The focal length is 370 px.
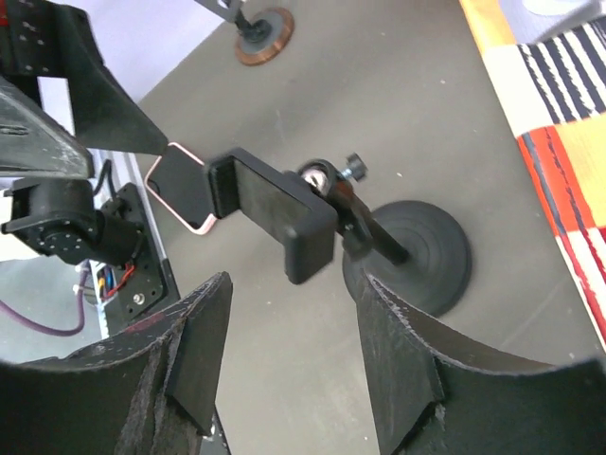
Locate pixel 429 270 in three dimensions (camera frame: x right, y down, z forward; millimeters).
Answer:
(105, 33, 307)

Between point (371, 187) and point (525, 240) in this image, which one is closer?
point (525, 240)

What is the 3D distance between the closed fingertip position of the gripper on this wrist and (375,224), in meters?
0.123

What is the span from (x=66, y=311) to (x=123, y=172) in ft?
0.718

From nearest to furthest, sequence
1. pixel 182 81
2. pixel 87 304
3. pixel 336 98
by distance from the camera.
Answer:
pixel 336 98 < pixel 87 304 < pixel 182 81

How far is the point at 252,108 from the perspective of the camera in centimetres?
48.7

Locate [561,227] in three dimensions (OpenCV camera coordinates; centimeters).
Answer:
(19.5, -0.3, 27.7)

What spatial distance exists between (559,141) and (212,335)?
31.4 cm

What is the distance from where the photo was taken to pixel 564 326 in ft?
0.880

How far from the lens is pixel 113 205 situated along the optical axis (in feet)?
1.765

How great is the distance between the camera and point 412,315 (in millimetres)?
101

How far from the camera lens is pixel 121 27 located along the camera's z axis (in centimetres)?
56.6

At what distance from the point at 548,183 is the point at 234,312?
0.317 meters

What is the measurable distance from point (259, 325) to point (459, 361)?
1.093ft

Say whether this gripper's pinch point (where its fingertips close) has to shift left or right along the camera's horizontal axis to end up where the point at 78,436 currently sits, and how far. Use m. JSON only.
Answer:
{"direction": "left", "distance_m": 0.028}

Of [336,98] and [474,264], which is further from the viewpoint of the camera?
[336,98]

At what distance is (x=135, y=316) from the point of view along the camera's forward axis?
456 mm

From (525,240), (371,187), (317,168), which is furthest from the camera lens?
(371,187)

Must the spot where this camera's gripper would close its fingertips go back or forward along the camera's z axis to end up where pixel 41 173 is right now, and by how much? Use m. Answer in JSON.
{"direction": "forward", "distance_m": 0.047}

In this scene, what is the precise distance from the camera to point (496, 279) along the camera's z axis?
29.8 cm

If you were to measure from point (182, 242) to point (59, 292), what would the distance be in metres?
0.243

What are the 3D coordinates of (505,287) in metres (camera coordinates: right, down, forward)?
(0.161, 0.045, 0.293)

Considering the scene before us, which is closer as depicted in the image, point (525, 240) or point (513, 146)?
point (525, 240)

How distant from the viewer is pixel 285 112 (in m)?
0.458

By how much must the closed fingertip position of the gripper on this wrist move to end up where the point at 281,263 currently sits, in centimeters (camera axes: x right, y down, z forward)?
(-1.9, 1.5, 24.5)

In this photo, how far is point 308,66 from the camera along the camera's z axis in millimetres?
464

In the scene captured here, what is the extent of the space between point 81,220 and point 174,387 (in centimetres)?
36.9
